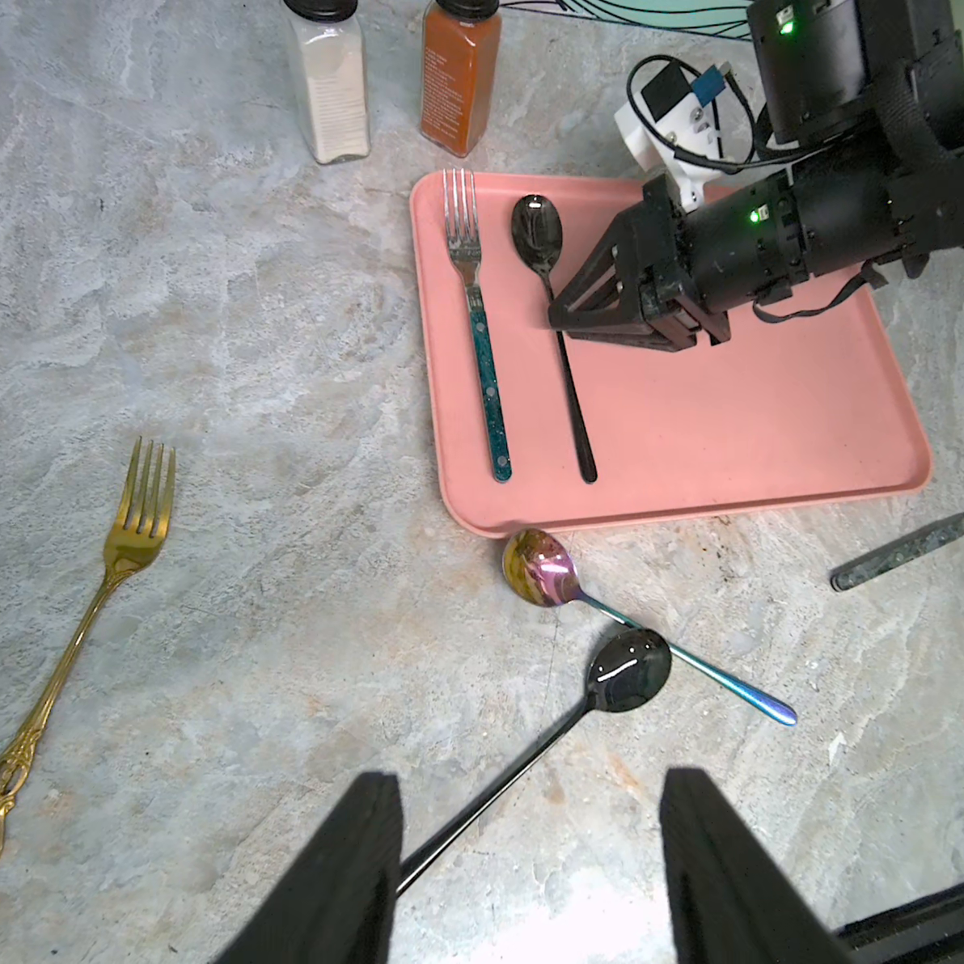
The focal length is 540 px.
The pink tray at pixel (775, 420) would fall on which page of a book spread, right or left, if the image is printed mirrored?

left

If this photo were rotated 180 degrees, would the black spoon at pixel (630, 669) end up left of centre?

yes

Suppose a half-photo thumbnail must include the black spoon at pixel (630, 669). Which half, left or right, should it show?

right

